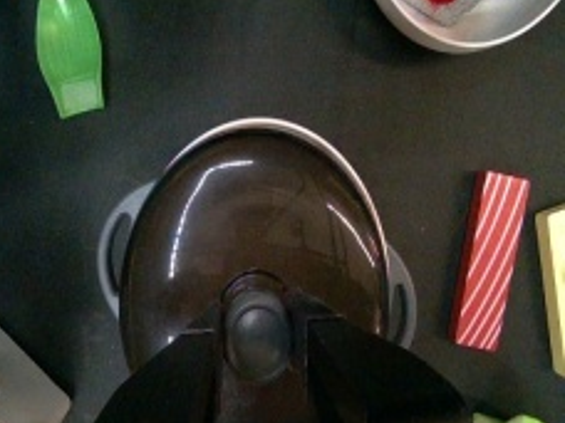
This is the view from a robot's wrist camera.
<question>will need to grip the red striped block near (494, 256), how wide is it
[millimetres]</question>
<answer>29</answer>
<question>Distance of the red striped block near (494, 256) relative to the white bowl near (429, 35), in millimetres?</question>
<answer>102</answer>
<question>What's the depth of the white bowl near (429, 35) in this frame, in millimetres?</question>
<answer>188</answer>
